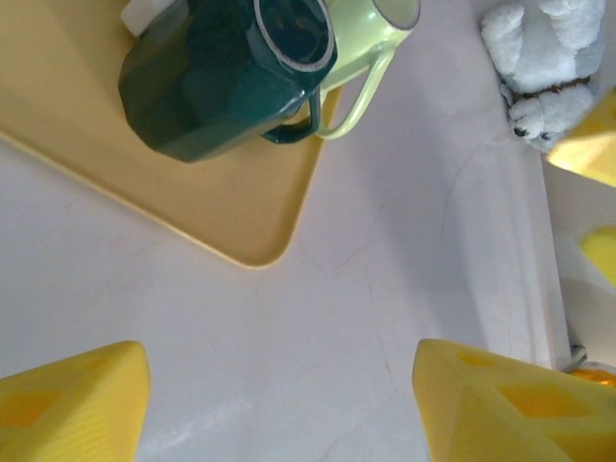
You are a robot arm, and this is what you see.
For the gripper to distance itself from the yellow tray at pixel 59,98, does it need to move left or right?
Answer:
Right
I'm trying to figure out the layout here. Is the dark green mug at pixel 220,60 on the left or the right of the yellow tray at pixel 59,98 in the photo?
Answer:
Right
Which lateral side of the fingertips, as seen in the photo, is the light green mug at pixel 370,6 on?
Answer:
Right
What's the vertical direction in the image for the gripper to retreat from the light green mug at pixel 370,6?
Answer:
Down
